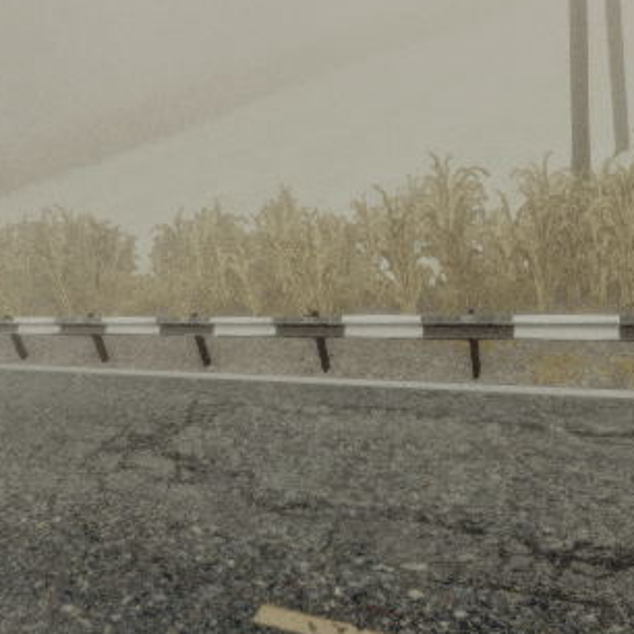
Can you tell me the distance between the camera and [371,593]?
17.5 ft

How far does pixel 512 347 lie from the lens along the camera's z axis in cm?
883

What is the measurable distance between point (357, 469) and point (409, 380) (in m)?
1.86

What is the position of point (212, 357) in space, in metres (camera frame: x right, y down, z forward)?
(-1.66, 0.64, 10.17)

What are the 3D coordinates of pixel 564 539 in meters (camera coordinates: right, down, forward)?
(1.94, 1.79, 5.54)

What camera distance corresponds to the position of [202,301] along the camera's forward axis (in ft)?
37.8

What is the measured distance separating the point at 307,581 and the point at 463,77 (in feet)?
95.3

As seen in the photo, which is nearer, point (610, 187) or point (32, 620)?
point (32, 620)

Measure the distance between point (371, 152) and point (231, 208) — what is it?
550 cm

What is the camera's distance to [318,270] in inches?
389

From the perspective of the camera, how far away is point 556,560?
536 cm

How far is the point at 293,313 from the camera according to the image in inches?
434

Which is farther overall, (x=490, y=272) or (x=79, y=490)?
(x=490, y=272)

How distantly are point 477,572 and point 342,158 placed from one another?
19550 mm

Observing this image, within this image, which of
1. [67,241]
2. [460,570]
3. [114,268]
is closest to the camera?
[460,570]

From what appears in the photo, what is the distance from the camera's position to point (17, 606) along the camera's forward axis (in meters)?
5.79

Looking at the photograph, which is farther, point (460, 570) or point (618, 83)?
point (618, 83)

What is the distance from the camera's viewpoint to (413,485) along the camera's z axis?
6418 millimetres

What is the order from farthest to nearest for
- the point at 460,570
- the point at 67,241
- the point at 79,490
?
the point at 67,241
the point at 79,490
the point at 460,570
